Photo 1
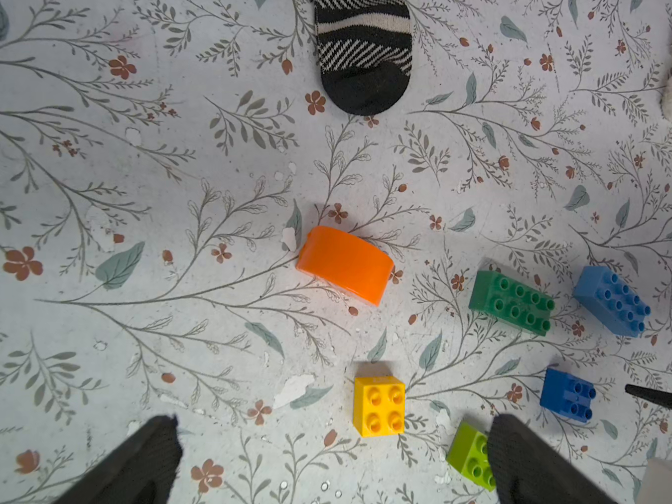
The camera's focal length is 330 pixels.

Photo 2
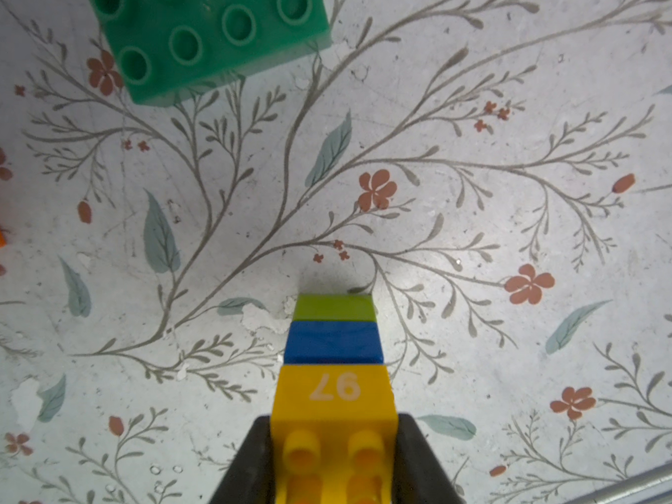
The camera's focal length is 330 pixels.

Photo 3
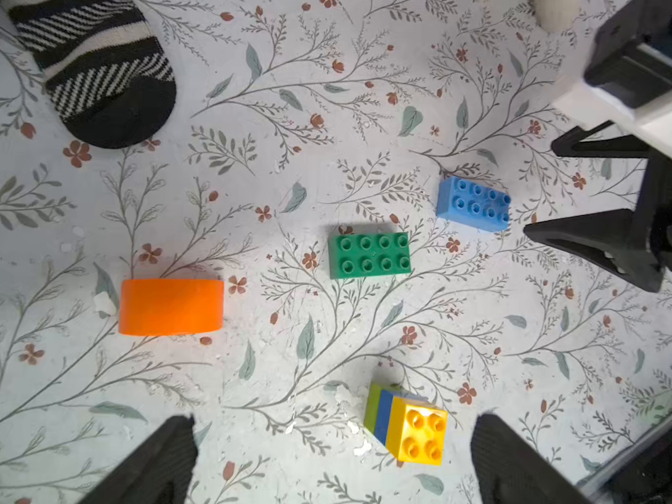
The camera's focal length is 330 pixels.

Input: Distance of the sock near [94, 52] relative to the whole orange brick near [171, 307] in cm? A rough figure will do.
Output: 17
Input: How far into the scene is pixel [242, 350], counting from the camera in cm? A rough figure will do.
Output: 25
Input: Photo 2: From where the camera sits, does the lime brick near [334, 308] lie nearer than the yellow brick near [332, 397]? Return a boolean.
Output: false
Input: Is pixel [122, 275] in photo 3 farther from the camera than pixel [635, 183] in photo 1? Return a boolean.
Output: false
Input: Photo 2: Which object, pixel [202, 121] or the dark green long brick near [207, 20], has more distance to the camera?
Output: pixel [202, 121]
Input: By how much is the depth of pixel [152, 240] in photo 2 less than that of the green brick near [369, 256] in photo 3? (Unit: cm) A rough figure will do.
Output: 13
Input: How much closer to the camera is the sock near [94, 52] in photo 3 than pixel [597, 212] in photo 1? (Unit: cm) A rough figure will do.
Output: 9
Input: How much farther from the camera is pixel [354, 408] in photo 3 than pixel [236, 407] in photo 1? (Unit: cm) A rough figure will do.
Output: 4
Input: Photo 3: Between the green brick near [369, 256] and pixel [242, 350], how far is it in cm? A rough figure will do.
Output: 11
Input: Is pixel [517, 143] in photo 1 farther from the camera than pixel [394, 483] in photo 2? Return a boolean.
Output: true
